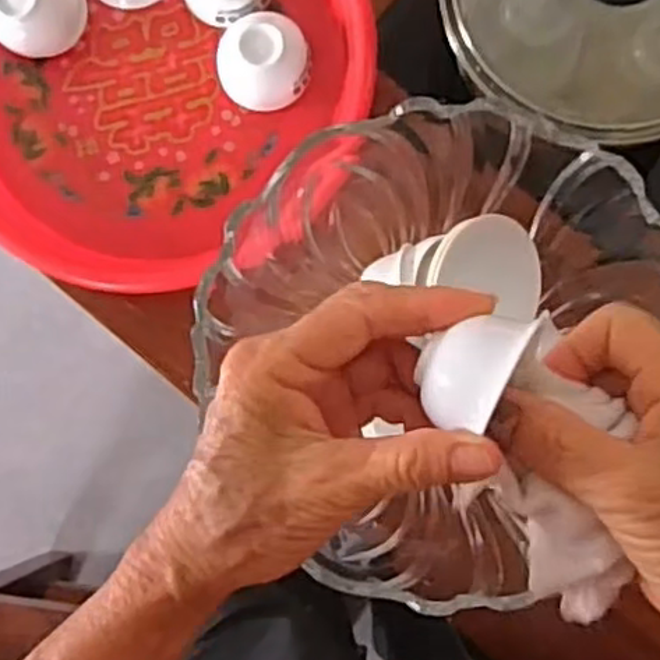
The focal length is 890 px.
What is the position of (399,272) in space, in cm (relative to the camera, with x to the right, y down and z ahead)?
(3.4, -2.8, 43.7)

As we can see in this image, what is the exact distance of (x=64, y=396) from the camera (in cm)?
128.2

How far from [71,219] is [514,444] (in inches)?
12.93

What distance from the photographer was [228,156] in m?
0.526

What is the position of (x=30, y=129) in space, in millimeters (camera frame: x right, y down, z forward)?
(-179, -119, 535)

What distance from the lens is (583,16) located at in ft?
1.555

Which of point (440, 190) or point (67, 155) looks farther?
point (67, 155)

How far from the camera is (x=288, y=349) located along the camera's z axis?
28.2 centimetres

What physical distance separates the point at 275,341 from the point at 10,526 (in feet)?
3.610

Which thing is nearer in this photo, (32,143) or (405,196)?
(405,196)

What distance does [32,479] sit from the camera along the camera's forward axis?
1.268 m

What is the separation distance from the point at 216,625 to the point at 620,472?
433 millimetres

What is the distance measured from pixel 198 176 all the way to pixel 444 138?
153 millimetres

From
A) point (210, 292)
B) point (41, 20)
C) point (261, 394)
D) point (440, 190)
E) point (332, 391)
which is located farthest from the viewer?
point (41, 20)

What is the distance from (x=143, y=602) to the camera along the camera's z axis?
0.935 ft

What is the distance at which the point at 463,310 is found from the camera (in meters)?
0.295

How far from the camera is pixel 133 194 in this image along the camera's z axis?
1.726ft

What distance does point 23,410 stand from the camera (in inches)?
50.06

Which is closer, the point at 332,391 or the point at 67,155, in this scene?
the point at 332,391

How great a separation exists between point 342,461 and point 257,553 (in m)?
0.040

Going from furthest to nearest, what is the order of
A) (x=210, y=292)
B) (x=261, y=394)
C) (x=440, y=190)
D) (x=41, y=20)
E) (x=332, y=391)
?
1. (x=41, y=20)
2. (x=440, y=190)
3. (x=210, y=292)
4. (x=332, y=391)
5. (x=261, y=394)

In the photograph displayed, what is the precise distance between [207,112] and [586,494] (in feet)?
1.117

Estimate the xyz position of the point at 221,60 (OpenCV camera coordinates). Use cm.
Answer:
(-6.2, -15.3, 51.8)
